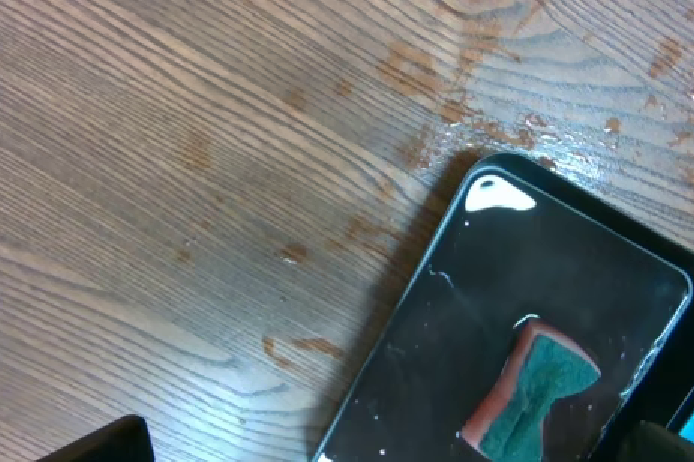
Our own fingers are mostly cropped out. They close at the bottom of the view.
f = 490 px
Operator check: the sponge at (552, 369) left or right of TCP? Right for the sponge at (552, 369).
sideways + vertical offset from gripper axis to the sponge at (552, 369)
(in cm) Move the gripper 11.1 centimetres to the right and 13.2 centimetres down.
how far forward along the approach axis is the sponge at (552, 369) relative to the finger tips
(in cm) Roughly 19.5 centimetres ahead of the tips.
